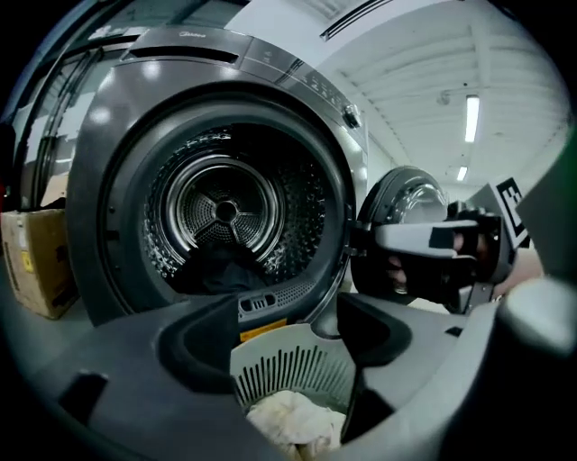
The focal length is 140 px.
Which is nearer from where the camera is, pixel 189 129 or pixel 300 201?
pixel 189 129

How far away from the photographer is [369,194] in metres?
0.307

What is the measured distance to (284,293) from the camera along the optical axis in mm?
286

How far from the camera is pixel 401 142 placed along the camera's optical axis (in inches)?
98.83

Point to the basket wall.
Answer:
(288,369)

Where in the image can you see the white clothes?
(294, 419)

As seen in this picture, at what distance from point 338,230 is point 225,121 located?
0.307m

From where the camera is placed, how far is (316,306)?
30.4cm

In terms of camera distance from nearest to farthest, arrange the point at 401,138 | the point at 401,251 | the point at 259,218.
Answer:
1. the point at 401,251
2. the point at 259,218
3. the point at 401,138

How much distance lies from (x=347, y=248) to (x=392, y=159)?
4.238 m

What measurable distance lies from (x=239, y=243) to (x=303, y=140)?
553 mm

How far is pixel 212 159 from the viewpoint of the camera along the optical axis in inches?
19.26

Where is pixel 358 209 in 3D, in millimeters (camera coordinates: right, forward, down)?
(176, 325, -52)

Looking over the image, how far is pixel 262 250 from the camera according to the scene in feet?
2.241

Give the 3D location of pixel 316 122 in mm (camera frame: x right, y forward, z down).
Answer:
(51, 213, -202)

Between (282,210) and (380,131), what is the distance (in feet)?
10.246

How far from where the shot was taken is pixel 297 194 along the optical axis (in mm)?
591

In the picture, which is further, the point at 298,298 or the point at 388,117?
the point at 388,117

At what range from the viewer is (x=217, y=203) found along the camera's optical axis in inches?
21.99

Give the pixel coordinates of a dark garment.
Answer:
(221, 270)
